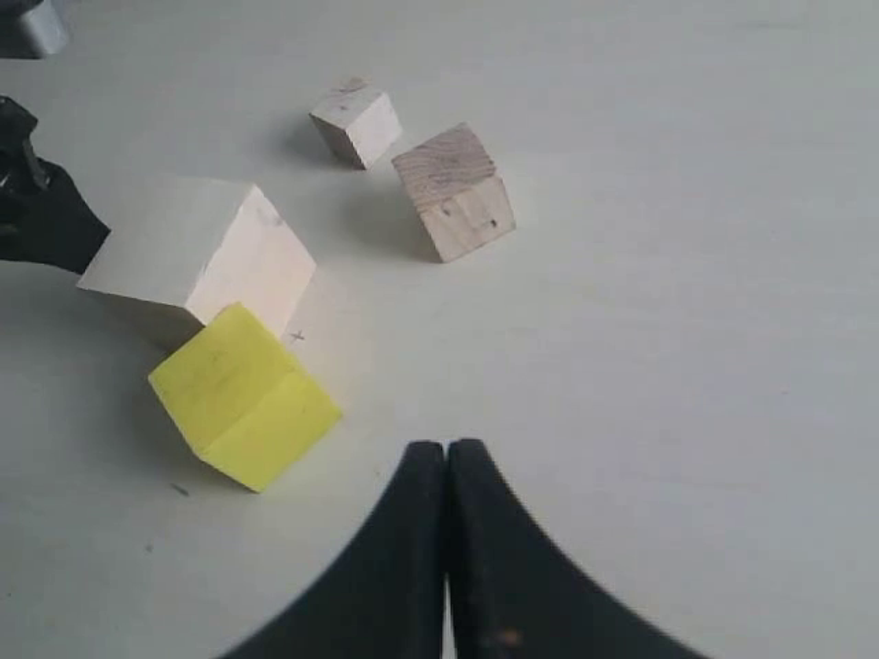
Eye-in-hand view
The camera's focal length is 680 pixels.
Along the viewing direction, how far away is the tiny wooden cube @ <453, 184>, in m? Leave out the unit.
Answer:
0.367
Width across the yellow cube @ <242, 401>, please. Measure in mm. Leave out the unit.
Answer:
81
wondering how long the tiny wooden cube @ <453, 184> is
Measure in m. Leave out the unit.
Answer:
0.066
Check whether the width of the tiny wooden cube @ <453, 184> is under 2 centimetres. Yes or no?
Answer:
No
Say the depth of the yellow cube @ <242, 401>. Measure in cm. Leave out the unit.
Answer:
31.7
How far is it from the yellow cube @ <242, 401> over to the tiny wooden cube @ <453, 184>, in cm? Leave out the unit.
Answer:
15.7
